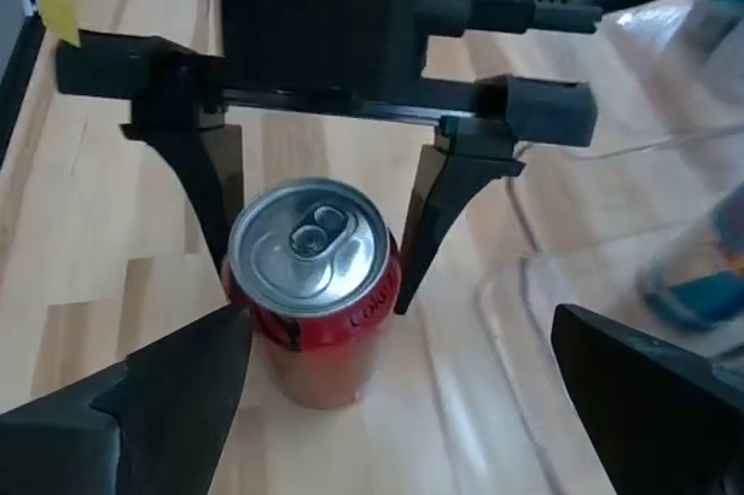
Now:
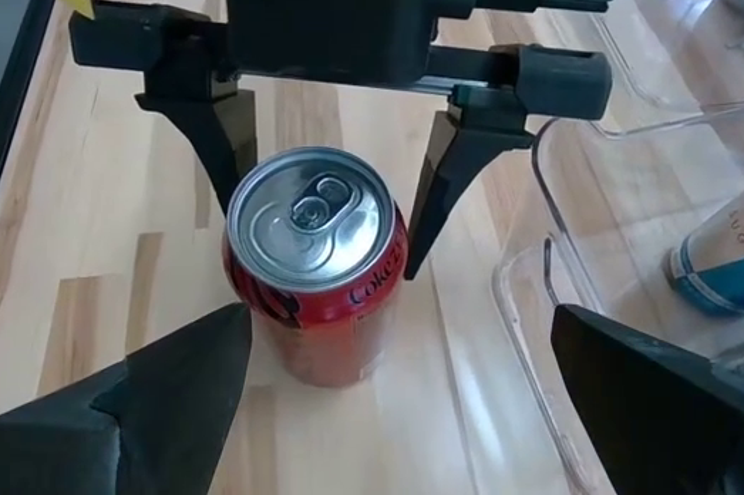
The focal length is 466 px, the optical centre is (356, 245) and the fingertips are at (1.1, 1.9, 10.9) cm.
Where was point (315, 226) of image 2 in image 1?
[313, 254]
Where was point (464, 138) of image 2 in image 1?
[454, 167]
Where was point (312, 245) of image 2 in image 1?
[312, 271]
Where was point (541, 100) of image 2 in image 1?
[530, 127]
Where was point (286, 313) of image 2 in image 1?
[287, 337]
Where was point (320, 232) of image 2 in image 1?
[319, 259]
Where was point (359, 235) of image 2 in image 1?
[356, 261]
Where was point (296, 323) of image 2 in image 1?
[296, 347]
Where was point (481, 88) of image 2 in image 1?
[469, 118]
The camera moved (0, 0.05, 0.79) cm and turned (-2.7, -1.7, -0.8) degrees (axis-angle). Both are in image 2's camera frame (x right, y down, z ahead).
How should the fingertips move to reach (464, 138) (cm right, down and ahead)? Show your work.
Same point in image 1: (454, 167)
Lens distortion: small
With the camera's turn undone = (454, 167) rotated by (2.7, 1.7, 0.8) degrees = (471, 145)
Disparity in x = 471 - 464 = 7 px, too small to triangulate
Estimated depth ~ 16.5 cm
Right of the camera = (x - centre x) * depth / focal length = (464 - 356) * 16.5 / 466 = 3.8 cm
Down from the camera = (y - centre y) * depth / focal length = (138 - 245) * 16.5 / 466 = -3.8 cm
Offset = (right, down, depth) - fingertips = (3.8, -3.8, 16.5) - (1.1, 1.9, 10.9) = (2.7, -5.7, 5.6) cm
Between the fingers? no
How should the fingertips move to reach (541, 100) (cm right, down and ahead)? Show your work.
Same point in image 1: (530, 127)
Lens distortion: small
With the camera's turn undone = (530, 127) rotated by (2.7, 1.7, 0.8) degrees = (550, 104)
Disparity in x = 550 - 541 = 9 px, too small to triangulate
Estimated depth ~ 15.3 cm
Right of the camera = (x - centre x) * depth / focal length = (541 - 356) * 15.3 / 466 = 6.1 cm
Down from the camera = (y - centre y) * depth / focal length = (100 - 245) * 15.3 / 466 = -4.8 cm
Offset = (right, down, depth) - fingertips = (6.1, -4.8, 15.3) - (1.1, 1.9, 10.9) = (5.0, -6.7, 4.4) cm
Between the fingers? no
